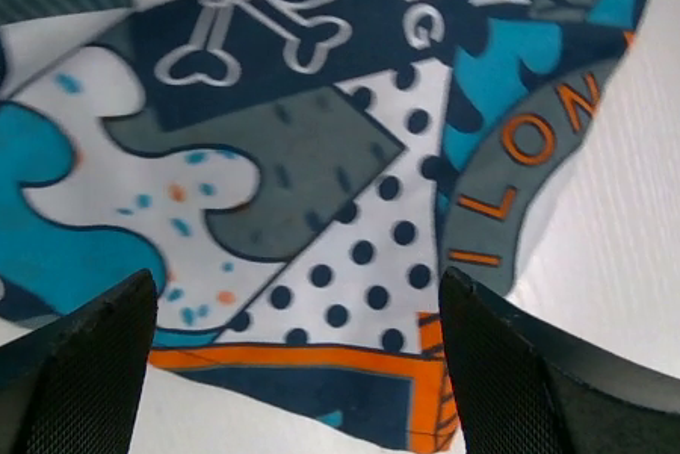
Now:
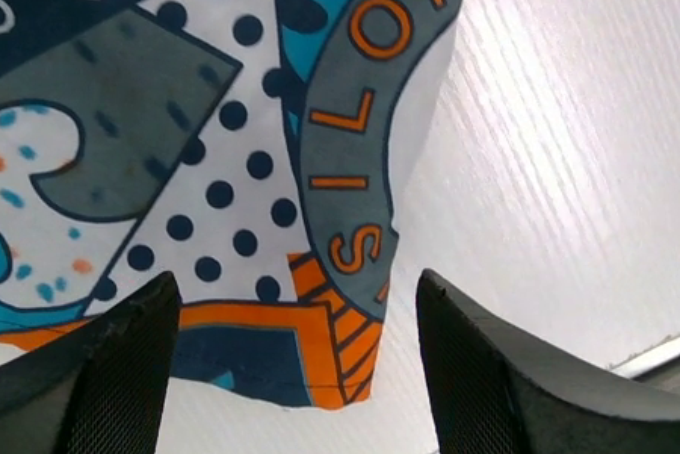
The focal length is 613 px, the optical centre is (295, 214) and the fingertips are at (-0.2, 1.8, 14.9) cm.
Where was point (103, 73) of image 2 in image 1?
[291, 134]
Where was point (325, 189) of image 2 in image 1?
[461, 262]
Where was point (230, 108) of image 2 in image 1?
[388, 181]
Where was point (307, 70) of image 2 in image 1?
[461, 162]
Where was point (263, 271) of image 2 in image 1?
[390, 324]
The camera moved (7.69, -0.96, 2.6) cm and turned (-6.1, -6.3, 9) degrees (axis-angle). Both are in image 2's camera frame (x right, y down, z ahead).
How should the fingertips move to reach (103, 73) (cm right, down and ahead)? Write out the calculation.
In image 1: (291, 134)
Lens distortion: small
Without the rotation = (291, 134) rotated by (6.1, 6.3, -9) degrees = (341, 62)
Disparity in x = 341 − 103 = 238 px
Pixels from centre = 341 − 295 = 46 px
Depth = (focal length × move right − pixels from centre × move ahead) / disparity = (613 × 7.69 − 46 × 2.6) / 238 = (4713.97 − 119.6) / 238 = 4594.37 / 238 = 19.3 cm
Right of the camera = (x − centre x) × depth / focal length = (103 − 295) × 19.3 / 613 = -6.0 cm
Down from the camera = (y − centre y) × depth / focal length = (73 − 214) × 19.3 / 613 = -4.4 cm
Offset = (right, down, depth) − fingertips = (-6.0, -4.4, 19.3) − (-0.2, 1.8, 14.9) = (-5.8, -6.2, 4.4) cm
Between the fingers? no
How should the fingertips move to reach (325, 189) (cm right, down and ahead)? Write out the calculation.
In image 1: (461, 262)
Lens distortion: small
Without the rotation = (461, 262) rotated by (6.1, 6.3, -9) degrees = (536, 164)
Disparity in x = 536 − 325 = 211 px
Pixels from centre = 536 − 295 = 241 px
Depth = (focal length × move right − pixels from centre × move ahead) / disparity = (613 × 7.69 − 241 × 2.6) / 211 = (4713.97 − 626.6) / 211 = 4087.37 / 211 = 19.4 cm
Right of the camera = (x − centre x) × depth / focal length = (325 − 295) × 19.4 / 613 = 0.9 cm
Down from the camera = (y − centre y) × depth / focal length = (189 − 214) × 19.4 / 613 = -0.8 cm
Offset = (right, down, depth) − fingertips = (0.9, -0.8, 19.4) − (-0.2, 1.8, 14.9) = (1.1, -2.6, 4.5) cm
Between the fingers? no
